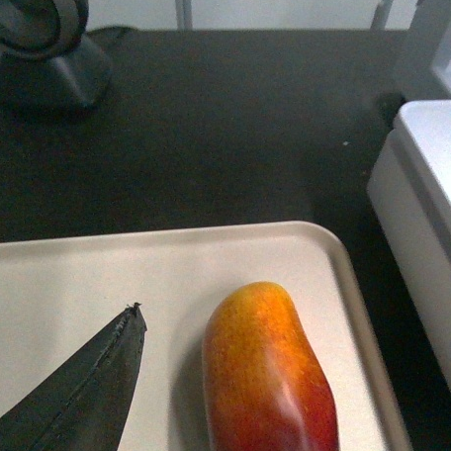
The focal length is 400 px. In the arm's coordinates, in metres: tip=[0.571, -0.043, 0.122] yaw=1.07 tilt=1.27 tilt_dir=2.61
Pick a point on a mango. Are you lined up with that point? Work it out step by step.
Mango: at (268, 378)
Where the gripper would land if lowered straight down: (275, 423)
Gap right in the picture ≈ -0.002 m
Gap up in the picture ≈ 0.018 m
Picture right, in the arm's axes = (cos(yaw), sin(yaw)) = (cos(1.07), sin(1.07)) = (0.480, 0.877)
Picture up, in the arm's axes = (-sin(yaw), cos(yaw)) = (-0.877, 0.480)
Move = gap right × picture right + gap up × picture up = -0.002 × (0.480, 0.877) + 0.018 × (-0.877, 0.480) = (-0.017, 0.007) m
New position = tip + move = (0.571, -0.043) + (-0.017, 0.007) = (0.554, -0.036) m
Length of the move = √((-0.017)² + 0.007²) = 0.018 m
Lined up (within 0.02 m)? 0.018 < 0.02, so yes
